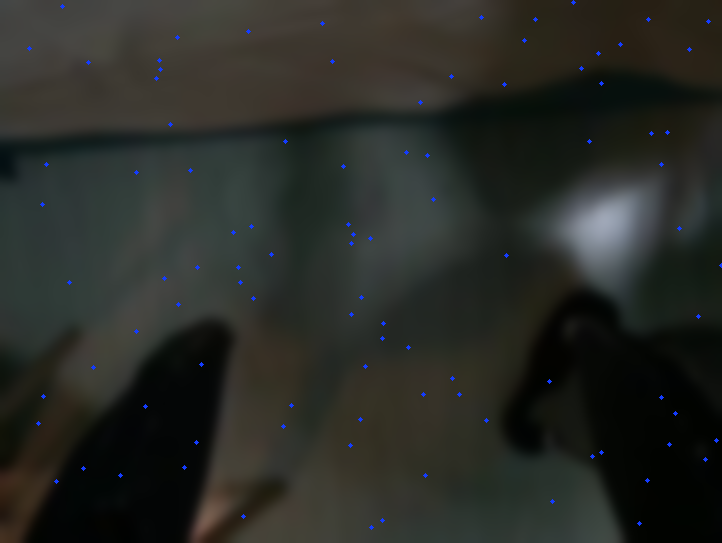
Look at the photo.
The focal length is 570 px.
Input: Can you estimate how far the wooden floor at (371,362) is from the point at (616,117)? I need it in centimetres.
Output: 36.9 centimetres
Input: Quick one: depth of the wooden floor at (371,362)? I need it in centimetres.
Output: 66.4 centimetres
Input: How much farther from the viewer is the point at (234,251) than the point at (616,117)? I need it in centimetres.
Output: 11.6 centimetres
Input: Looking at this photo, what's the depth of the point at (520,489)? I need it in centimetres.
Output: 64.5 centimetres
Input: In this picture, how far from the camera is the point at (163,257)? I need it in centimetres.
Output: 70.4 centimetres
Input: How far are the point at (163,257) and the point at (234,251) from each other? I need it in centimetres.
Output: 9.6 centimetres
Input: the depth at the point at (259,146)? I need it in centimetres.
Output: 65.2 centimetres
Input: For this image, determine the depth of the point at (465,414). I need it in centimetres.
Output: 64.7 centimetres
